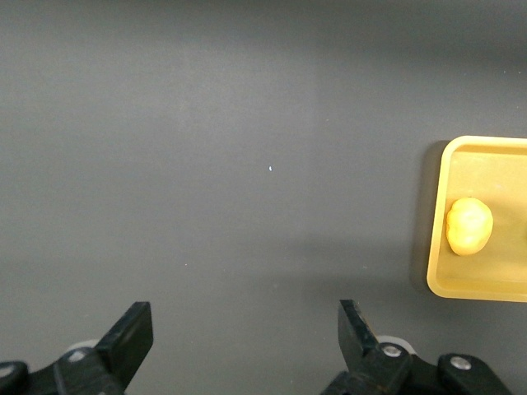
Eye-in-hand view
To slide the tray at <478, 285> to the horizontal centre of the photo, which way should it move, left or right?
Left.
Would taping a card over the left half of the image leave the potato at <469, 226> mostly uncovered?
Yes.
